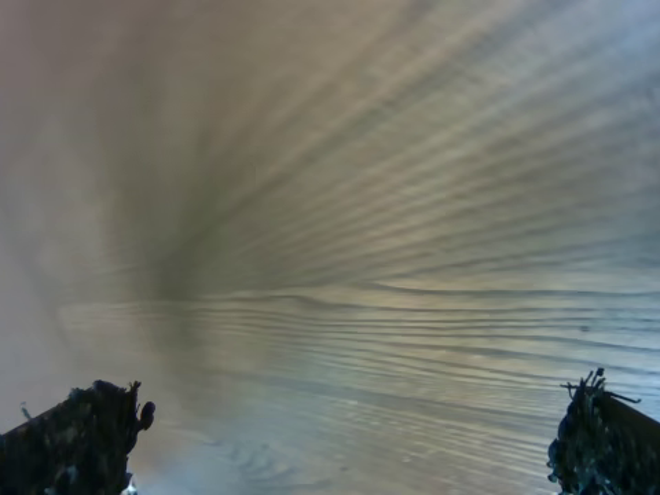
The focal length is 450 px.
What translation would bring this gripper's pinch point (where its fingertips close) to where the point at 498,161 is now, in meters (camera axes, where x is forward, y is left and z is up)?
(0.082, -0.063, 0.069)

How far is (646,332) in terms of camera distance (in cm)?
16.0

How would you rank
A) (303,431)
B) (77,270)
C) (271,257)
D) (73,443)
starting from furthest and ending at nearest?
(77,270) → (303,431) → (271,257) → (73,443)

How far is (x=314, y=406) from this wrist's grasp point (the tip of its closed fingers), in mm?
252

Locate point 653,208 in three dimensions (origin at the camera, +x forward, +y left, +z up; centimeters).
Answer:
(14.5, -11.1, 1.3)

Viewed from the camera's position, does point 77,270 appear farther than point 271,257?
Yes

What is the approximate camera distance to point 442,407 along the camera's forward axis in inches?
9.61

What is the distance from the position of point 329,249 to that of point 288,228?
35 millimetres

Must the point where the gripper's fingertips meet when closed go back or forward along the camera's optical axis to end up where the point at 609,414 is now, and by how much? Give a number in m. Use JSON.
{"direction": "back", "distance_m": 0.017}

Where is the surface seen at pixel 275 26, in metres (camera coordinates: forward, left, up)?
(0.233, 0.028, 0.115)

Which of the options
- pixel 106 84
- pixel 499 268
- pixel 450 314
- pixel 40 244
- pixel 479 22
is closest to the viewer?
pixel 479 22

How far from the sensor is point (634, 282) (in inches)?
6.18

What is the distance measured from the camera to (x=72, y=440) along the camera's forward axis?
0.076 m

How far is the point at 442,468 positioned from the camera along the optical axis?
261mm

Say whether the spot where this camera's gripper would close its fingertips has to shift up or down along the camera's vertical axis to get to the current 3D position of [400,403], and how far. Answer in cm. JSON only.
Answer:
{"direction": "down", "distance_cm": 5.9}

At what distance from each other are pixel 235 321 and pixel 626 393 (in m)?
0.277

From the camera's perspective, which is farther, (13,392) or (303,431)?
(13,392)

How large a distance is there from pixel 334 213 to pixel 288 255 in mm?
56

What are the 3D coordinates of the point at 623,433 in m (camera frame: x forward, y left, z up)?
(0.073, -0.050, -0.032)

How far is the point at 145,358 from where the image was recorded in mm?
560

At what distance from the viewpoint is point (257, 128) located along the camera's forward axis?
0.883 ft

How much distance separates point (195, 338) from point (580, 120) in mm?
378

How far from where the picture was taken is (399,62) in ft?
0.628

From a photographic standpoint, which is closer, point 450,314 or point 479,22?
point 479,22

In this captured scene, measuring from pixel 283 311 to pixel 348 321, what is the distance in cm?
6.2

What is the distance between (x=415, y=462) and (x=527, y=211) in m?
0.181

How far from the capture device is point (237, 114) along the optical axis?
278mm
